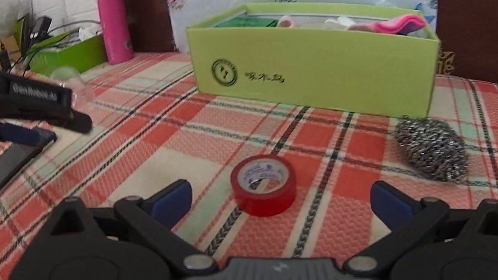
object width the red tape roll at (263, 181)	4.3 centimetres
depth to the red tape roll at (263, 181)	19.4 centimetres
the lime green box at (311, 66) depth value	27.9 centimetres
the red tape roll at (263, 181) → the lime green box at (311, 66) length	13.6 centimetres
